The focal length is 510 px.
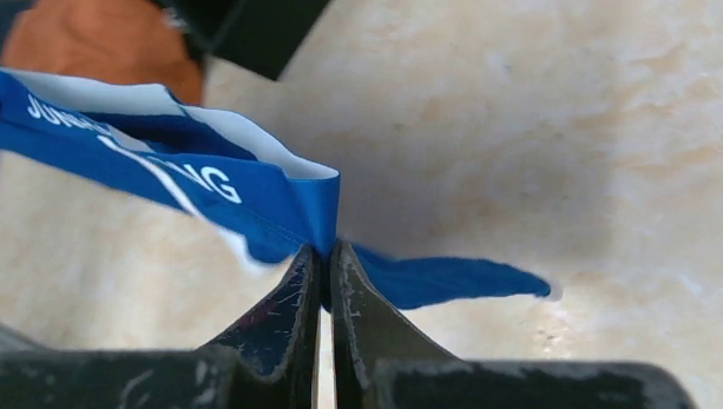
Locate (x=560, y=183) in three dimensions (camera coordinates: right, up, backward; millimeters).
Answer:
(118, 13, -307)

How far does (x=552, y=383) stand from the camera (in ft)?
0.110

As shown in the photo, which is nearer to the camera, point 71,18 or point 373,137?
point 373,137

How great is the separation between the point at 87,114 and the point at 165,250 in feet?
0.810

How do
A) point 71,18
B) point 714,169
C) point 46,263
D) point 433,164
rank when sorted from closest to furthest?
point 714,169 < point 433,164 < point 71,18 < point 46,263

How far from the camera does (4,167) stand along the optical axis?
70.4 centimetres

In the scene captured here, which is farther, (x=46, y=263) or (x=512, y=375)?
(x=46, y=263)

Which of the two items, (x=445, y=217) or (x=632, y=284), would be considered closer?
(x=632, y=284)

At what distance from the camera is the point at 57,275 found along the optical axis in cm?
59.7

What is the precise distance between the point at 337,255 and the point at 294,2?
1.031ft

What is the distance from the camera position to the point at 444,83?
354 mm

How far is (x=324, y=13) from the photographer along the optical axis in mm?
416

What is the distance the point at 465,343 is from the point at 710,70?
0.208 m

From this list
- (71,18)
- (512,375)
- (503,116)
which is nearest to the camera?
(512,375)

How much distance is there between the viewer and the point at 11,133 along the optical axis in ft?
1.016

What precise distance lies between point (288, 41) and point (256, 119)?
0.075m

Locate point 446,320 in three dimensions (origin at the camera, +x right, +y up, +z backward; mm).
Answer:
(55, -75, -337)

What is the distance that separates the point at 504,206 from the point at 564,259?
47 millimetres

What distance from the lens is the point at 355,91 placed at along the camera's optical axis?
0.392 meters

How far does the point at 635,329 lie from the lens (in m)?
0.281

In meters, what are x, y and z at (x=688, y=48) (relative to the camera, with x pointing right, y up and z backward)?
(0.178, 0.085, -0.279)

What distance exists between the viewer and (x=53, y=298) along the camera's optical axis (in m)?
0.596

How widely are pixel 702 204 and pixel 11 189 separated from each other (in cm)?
78.4
